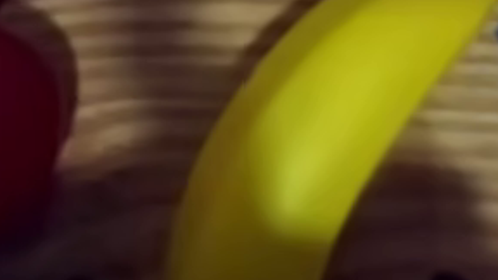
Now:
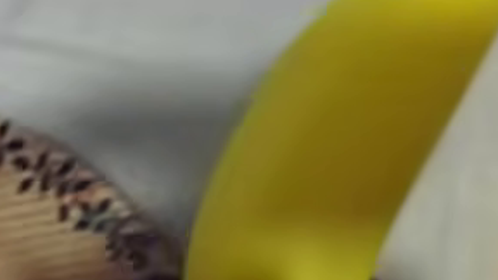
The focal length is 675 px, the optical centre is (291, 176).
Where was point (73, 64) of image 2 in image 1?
out of view
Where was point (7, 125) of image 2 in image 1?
out of view
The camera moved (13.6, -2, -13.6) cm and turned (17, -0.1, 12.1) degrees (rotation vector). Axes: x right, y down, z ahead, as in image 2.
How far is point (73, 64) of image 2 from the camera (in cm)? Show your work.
In image 1: out of view, so can't triangulate
Depth by eye ~ 30.2 cm
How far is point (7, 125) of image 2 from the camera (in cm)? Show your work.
In image 1: out of view, so can't triangulate
Depth by eye ~ 28.4 cm
